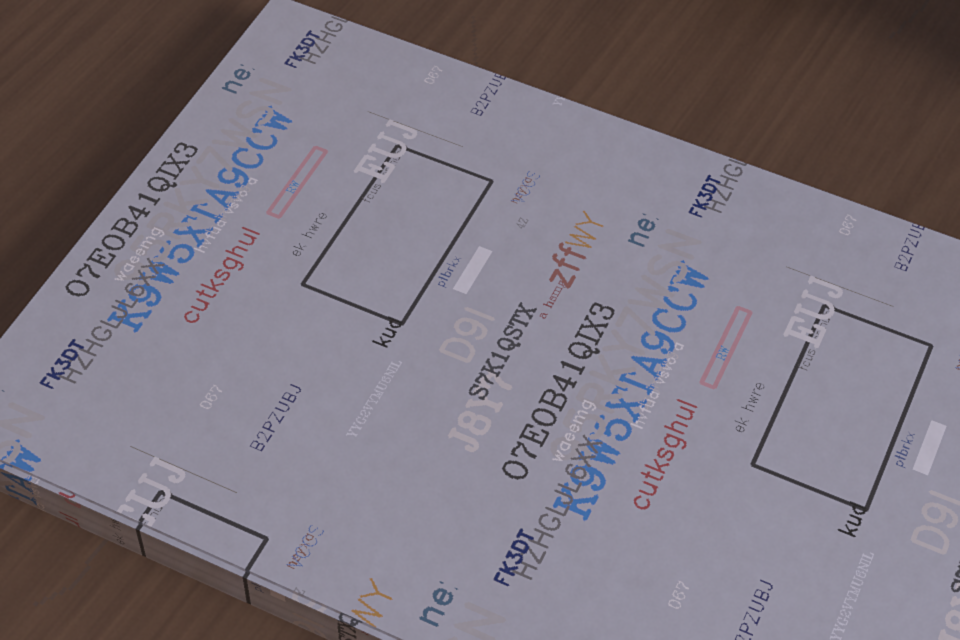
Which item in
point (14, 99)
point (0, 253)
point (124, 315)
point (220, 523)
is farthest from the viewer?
point (14, 99)

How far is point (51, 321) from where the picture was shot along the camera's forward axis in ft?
1.045

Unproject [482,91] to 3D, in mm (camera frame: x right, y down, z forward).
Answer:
(1, -46, 356)

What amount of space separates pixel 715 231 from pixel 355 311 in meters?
0.070

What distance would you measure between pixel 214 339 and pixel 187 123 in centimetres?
5.3

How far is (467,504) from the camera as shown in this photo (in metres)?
0.298

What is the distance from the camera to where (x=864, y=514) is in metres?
0.299

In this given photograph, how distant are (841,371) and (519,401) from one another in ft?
0.190

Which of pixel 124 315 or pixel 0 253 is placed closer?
pixel 124 315

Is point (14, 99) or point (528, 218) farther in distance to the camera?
point (14, 99)

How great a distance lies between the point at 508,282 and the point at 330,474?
0.170 feet

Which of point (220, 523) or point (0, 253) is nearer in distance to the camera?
point (220, 523)

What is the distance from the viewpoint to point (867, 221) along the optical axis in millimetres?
338

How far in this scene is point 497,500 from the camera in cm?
29.9

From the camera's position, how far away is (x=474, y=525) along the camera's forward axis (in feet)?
0.971

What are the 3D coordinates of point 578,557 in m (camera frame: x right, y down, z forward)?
(0.016, 0.039, 0.293)

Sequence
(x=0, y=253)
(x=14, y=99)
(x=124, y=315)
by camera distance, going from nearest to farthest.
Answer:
(x=124, y=315) < (x=0, y=253) < (x=14, y=99)

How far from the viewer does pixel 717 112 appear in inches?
14.48

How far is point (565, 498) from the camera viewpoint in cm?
30.0

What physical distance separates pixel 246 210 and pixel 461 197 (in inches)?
1.60

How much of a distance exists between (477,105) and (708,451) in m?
0.090

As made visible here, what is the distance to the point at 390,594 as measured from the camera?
0.288 meters

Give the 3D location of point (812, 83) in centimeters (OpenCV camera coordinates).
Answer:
(7.0, -5.0, 37.3)
